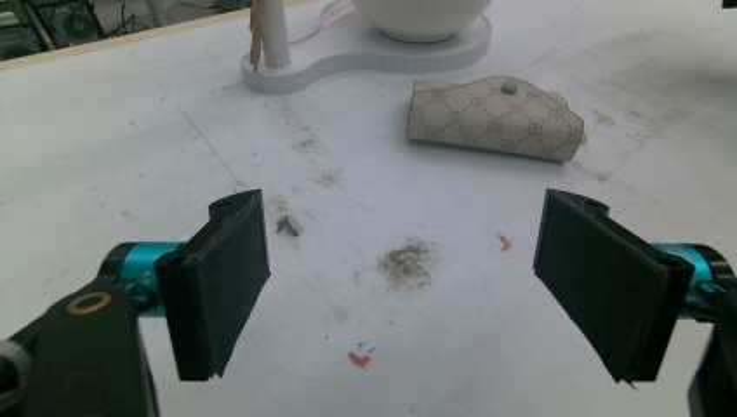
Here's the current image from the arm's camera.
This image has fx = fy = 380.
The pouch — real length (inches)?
4.2 in
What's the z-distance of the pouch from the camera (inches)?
9.3 in
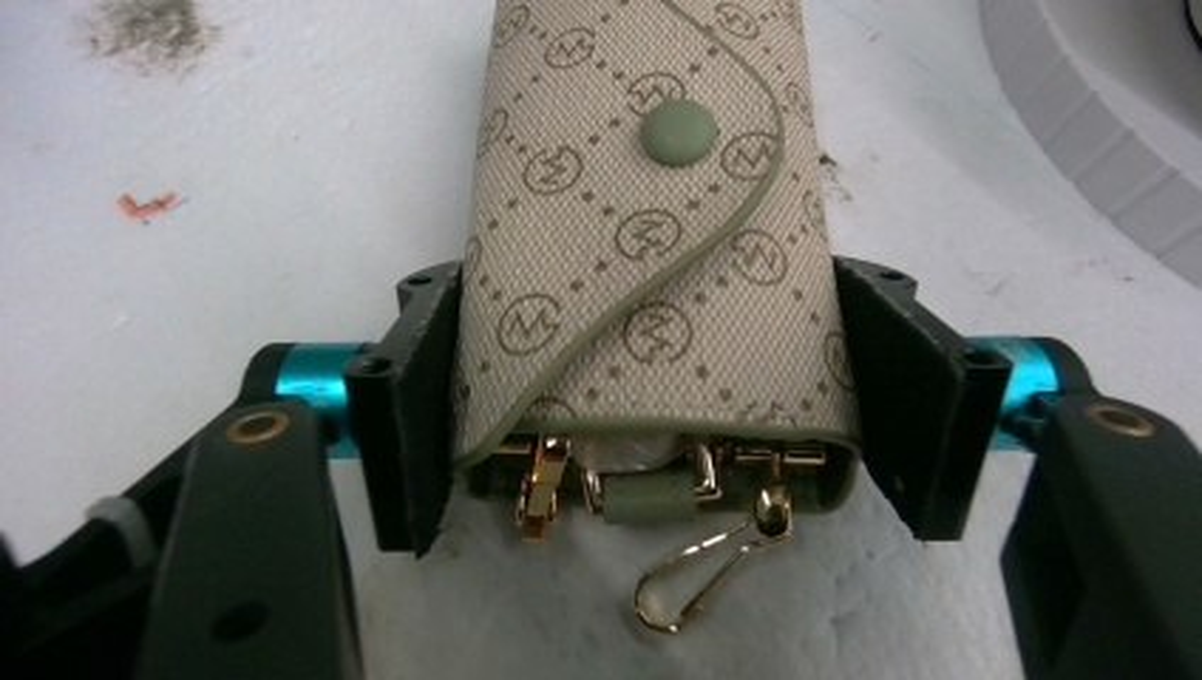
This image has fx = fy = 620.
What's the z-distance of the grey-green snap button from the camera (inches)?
3.1 in
